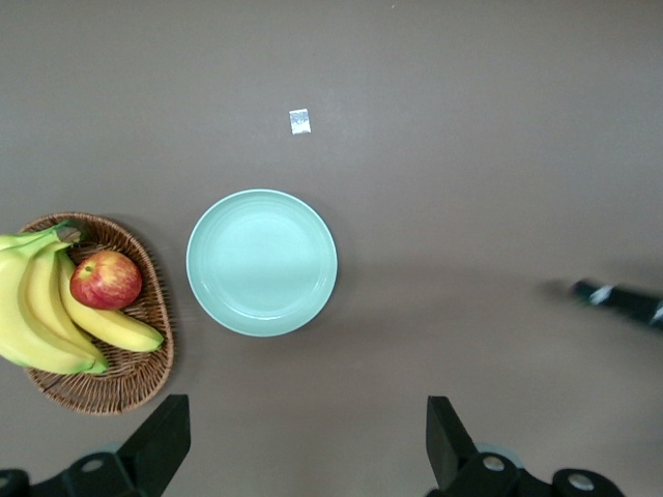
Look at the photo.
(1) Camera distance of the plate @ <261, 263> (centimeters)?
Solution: 54.2
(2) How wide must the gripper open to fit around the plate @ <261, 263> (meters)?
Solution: 0.195
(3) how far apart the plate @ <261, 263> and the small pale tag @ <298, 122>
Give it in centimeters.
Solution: 19.2
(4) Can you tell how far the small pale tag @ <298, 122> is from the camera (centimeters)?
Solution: 51.8
